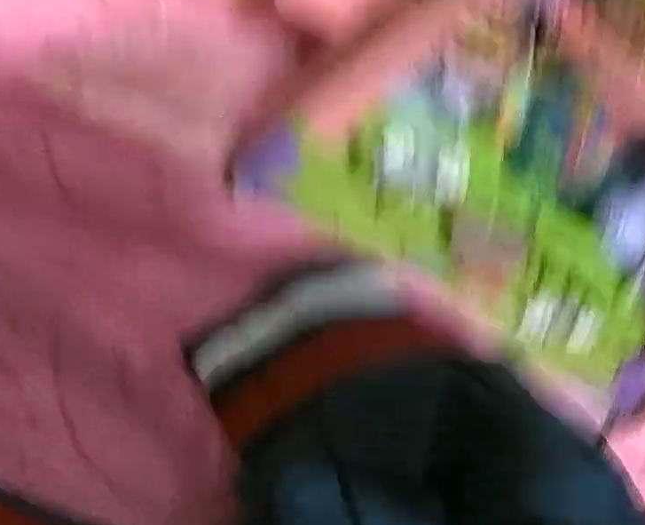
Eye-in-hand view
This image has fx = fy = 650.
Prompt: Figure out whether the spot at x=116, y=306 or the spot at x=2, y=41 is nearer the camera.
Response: spot at x=116, y=306

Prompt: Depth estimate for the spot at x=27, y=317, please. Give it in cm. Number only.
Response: 15.2

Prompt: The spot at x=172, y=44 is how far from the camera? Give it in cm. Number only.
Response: 23.9

